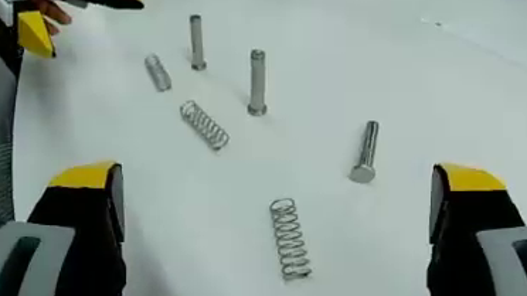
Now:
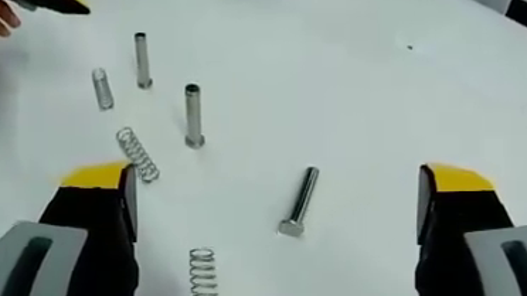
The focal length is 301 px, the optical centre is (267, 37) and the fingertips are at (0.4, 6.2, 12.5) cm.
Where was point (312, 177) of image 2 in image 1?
[373, 129]
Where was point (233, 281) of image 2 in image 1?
[316, 230]
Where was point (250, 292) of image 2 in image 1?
[333, 238]
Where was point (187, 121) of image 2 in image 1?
[251, 89]
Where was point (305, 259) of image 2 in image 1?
[376, 204]
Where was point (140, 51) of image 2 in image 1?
[195, 34]
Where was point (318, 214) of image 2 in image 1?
[382, 163]
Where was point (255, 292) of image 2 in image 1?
[338, 237]
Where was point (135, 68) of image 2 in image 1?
[188, 53]
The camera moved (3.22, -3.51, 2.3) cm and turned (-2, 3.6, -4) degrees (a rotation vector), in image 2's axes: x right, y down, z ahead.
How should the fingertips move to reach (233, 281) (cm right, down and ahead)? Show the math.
Same point in image 1: (316, 230)
Lens distortion: too large to triangulate
Depth by eye ≈ 13.7 cm
Right of the camera ≈ -2.1 cm
Down from the camera ≈ 14.9 cm
From the fingertips = (right, down, depth) - fingertips = (-2.1, 14.9, 13.7) - (0.4, 6.2, 12.5) = (-2.5, 8.7, 1.2) cm
Between the fingers? no
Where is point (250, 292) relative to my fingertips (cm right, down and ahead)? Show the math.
Same point in image 1: (333, 238)
Lens distortion: too large to triangulate
Depth by eye ≈ 13.1 cm
Right of the camera ≈ -1.1 cm
Down from the camera ≈ 15.3 cm
From the fingertips = (right, down, depth) - fingertips = (-1.1, 15.3, 13.1) - (0.4, 6.2, 12.5) = (-1.5, 9.1, 0.6) cm
Between the fingers? no
